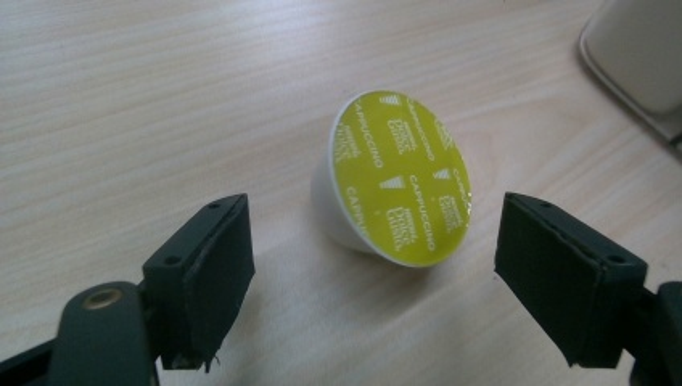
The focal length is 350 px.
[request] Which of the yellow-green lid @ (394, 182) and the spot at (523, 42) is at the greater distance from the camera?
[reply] The spot at (523, 42).
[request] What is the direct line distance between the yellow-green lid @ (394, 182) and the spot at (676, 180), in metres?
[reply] 0.149 metres.
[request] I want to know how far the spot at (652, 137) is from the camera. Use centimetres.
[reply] 16.9 centimetres.
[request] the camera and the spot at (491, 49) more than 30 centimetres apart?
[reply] No.
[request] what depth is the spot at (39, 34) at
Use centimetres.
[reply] 15.7 centimetres.
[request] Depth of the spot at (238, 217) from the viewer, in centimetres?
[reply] 8.8 centimetres.
